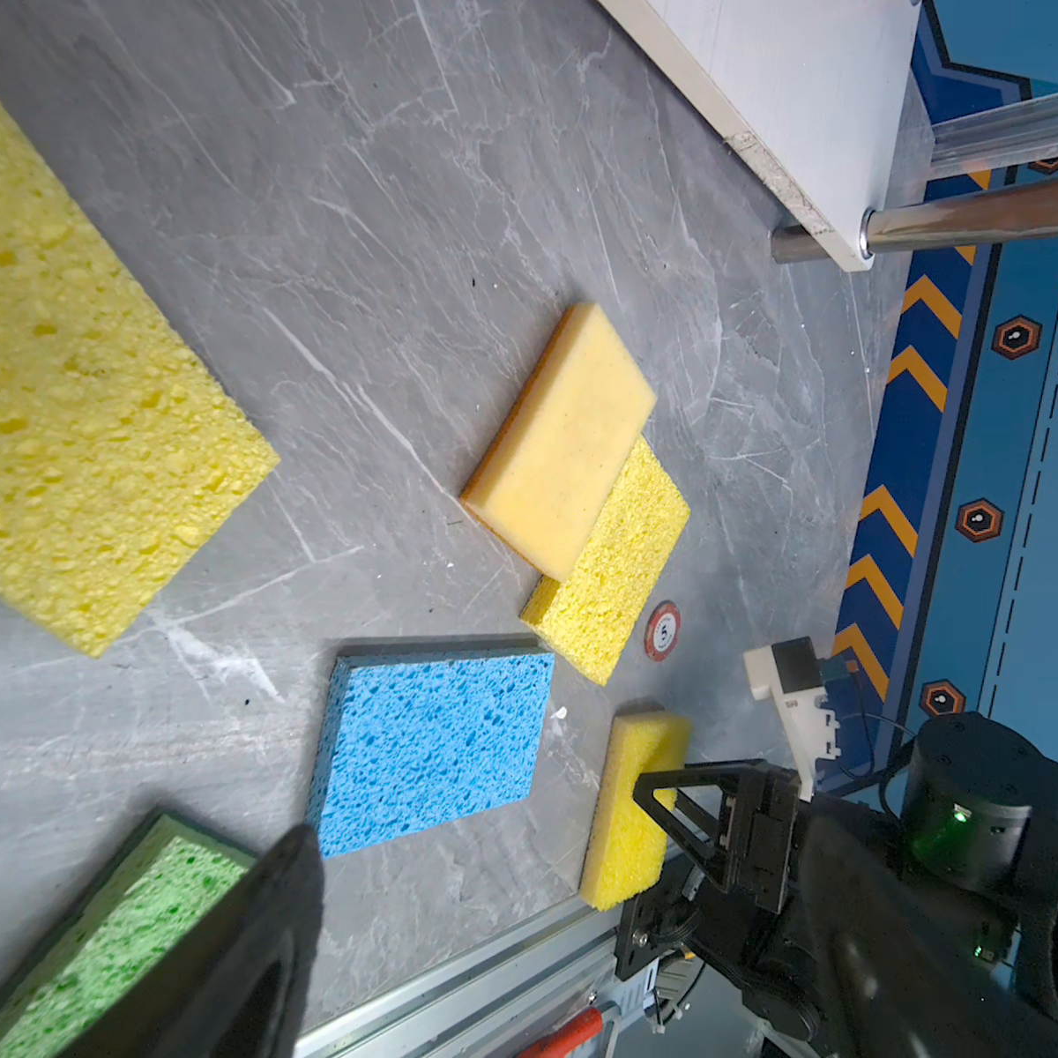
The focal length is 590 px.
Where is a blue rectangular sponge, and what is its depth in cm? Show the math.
Position in the image: (430, 721)
Endpoints: (426, 653), (434, 825)
Size in pixels = √((434 − 426)² + (825 − 653)²) = 172 px
Actual size ≈ 8.0 cm
Depth = focal length × actual size ÷ size in pixels = 590 × 8.0 ÷ 172 = 27.4 cm
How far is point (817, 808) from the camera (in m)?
0.352
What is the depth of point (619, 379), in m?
0.314
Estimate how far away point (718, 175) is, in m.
0.383
